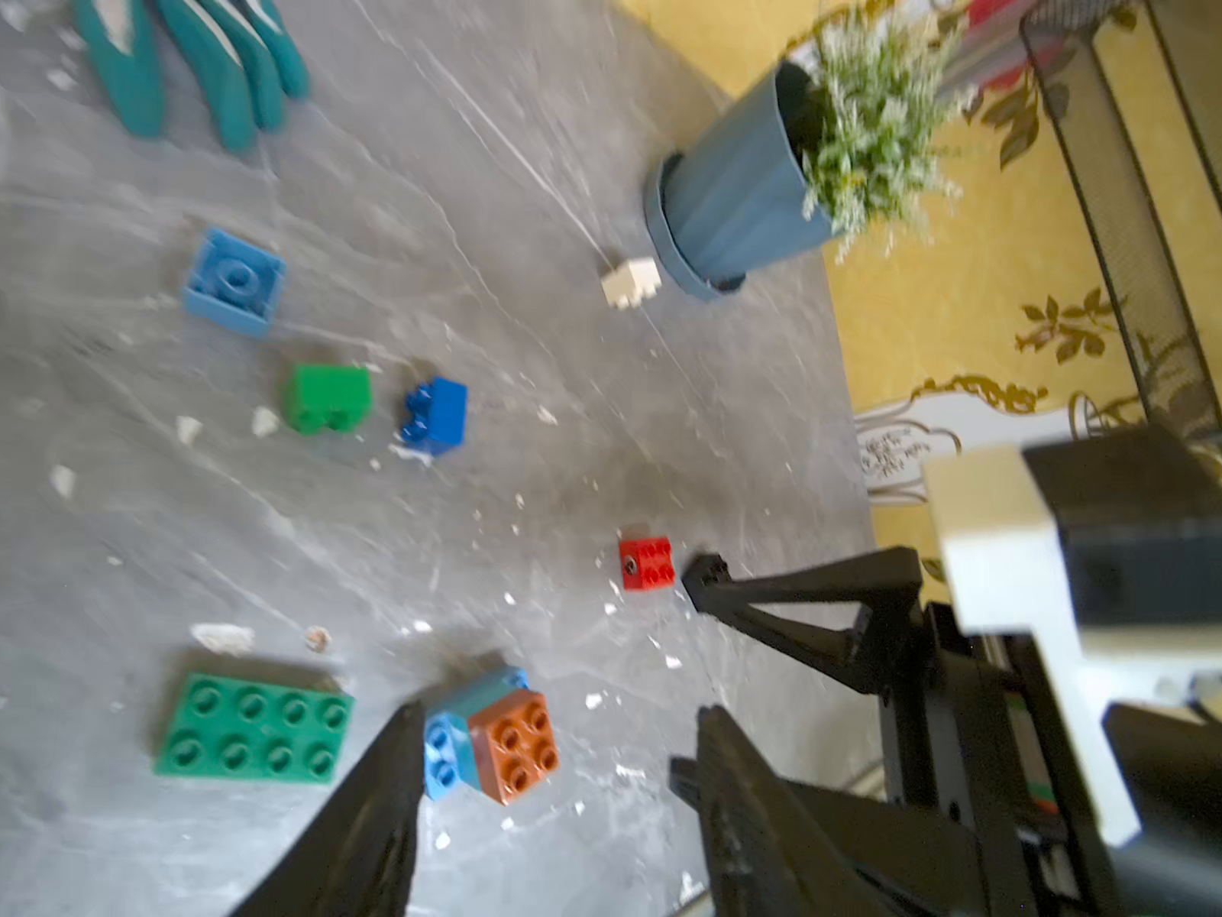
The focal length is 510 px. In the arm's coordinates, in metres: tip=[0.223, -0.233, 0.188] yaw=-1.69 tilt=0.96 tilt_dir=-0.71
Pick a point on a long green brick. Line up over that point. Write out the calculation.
Long green brick: at (257, 732)
Spot straight below the gripper: (305, 658)
Error right in the image ≈ -0.019 m
Error up in the image ≈ -0.022 m
Image right, in the arm's axes = (cos(yaw), sin(yaw)) = (cos(-1.69), sin(-1.69)) = (-0.119, -0.993)
Image up, in the arm's axes = (-sin(yaw), cos(yaw)) = (0.993, -0.119)
Move = error right × image right + error up × image up = -0.019 × (-0.119, -0.993) + (-0.022) × (0.993, -0.119) = (-0.020, 0.021) m
Target = tip + move = (0.223, -0.233) + (-0.020, 0.021) = (0.203, -0.212) m
Distance to move = √((-0.020)² + 0.021²) = 0.029 m
Already lined up (within 0.02 m)? 0.029 ≥ 0.02, so no
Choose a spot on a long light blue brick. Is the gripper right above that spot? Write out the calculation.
Long light blue brick: at (446, 751)
Spot straight below the gripper: (305, 658)
Error right in the image ≈ 0.062 m
Error up in the image ≈ -0.040 m
Image right, in the arm's axes = (cos(yaw), sin(yaw)) = (cos(-1.69), sin(-1.69)) = (-0.119, -0.993)
Image up, in the arm's axes = (-sin(yaw), cos(yaw)) = (0.993, -0.119)
Move = error right × image right + error up × image up = 0.062 × (-0.119, -0.993) + (-0.040) × (0.993, -0.119) = (-0.047, -0.057) m
Target = tip + move = (0.223, -0.233) + (-0.047, -0.057) = (0.176, -0.290) m
Distance to move = √((-0.047)² + (-0.057)²) = 0.074 m
Lined up (within 0.02 m)? 0.074 ≥ 0.02, so no
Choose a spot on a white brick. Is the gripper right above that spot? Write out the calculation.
White brick: at (632, 283)
Spot straight below the gripper: (305, 658)
Error right in the image ≈ 0.193 m
Error up in the image ≈ 0.238 m
Image right, in the arm's axes = (cos(yaw), sin(yaw)) = (cos(-1.69), sin(-1.69)) = (-0.119, -0.993)
Image up, in the arm's axes = (-sin(yaw), cos(yaw)) = (0.993, -0.119)
Move = error right × image right + error up × image up = 0.193 × (-0.119, -0.993) + 0.238 × (0.993, -0.119) = (0.213, -0.220) m
Target = tip + move = (0.223, -0.233) + (0.213, -0.220) = (0.436, -0.453) m
Distance to move = √(0.213² + (-0.220)²) = 0.306 m
Lined up (within 0.02 m)? 0.306 ≥ 0.02, so no
